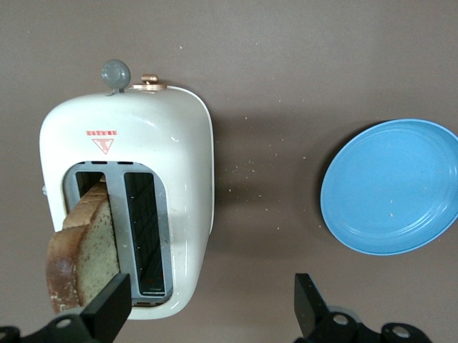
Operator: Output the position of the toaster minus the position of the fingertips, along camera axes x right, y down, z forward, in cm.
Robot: -5.9, -9.2, 5.2
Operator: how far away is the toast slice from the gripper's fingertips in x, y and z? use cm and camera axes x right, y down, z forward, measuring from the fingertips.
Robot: -9.6, 0.1, 3.1
